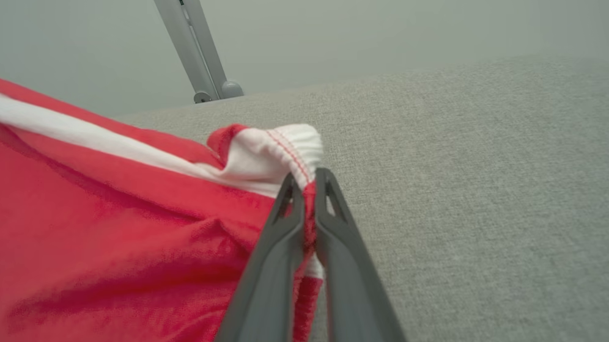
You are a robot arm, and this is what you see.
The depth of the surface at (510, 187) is 0.158 metres.
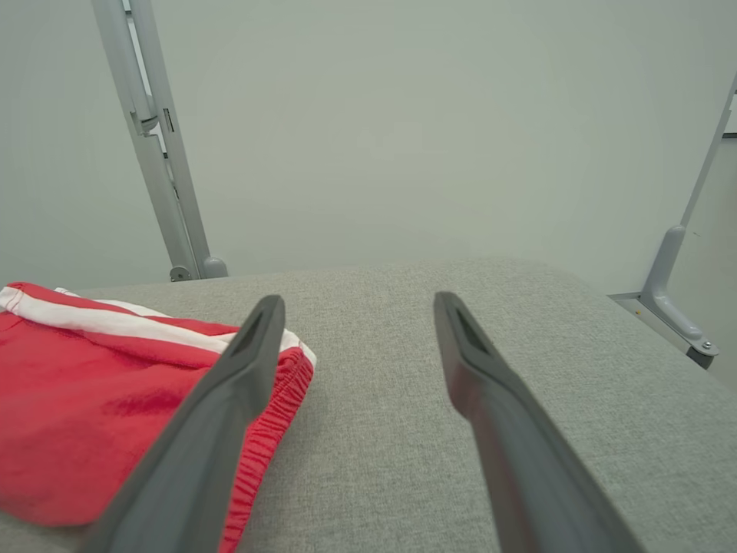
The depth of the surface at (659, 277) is 0.829 metres.
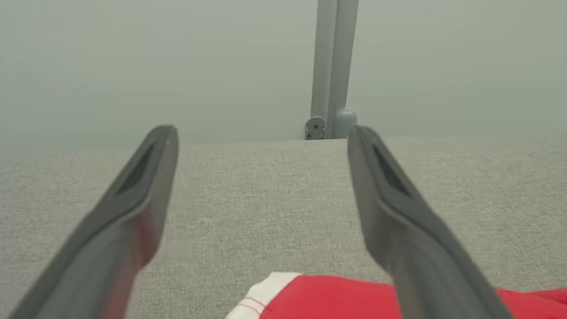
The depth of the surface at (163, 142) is 0.095 metres.
